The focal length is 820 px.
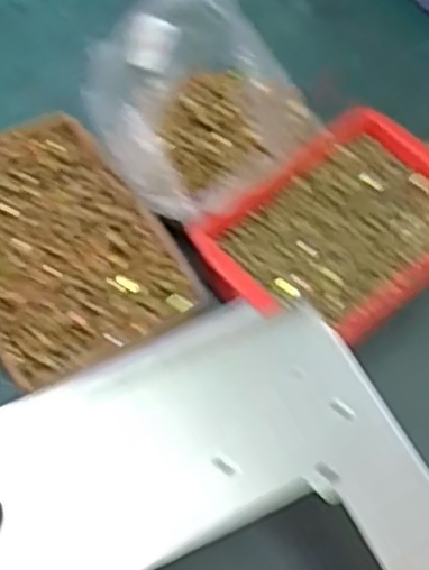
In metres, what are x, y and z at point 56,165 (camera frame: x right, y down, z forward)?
(-0.126, -0.096, 0.643)

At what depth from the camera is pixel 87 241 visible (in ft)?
2.01

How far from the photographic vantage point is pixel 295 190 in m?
0.64

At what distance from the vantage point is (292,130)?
0.65 meters

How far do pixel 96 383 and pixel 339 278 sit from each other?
0.789 feet

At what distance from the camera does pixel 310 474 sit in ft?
1.36

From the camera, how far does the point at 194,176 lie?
63.4 cm

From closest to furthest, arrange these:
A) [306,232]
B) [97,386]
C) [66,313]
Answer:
[97,386], [66,313], [306,232]

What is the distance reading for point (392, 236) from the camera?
617 millimetres

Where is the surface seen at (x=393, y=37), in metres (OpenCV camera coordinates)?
(0.173, -0.241, 0.797)

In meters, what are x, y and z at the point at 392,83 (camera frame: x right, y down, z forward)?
(0.166, -0.188, 0.768)

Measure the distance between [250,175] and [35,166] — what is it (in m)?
0.17

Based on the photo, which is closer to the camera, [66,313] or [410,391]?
[66,313]

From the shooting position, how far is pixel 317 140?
2.127 feet

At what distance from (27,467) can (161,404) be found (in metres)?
0.07

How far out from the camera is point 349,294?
58.6 centimetres

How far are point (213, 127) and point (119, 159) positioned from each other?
8.7cm

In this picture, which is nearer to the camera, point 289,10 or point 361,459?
point 361,459

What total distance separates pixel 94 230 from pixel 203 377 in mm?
235

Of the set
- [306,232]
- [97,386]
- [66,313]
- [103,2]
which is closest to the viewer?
[97,386]

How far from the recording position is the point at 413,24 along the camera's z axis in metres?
0.80

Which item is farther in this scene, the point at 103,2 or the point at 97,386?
the point at 103,2

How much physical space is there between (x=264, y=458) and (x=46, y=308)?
0.22m
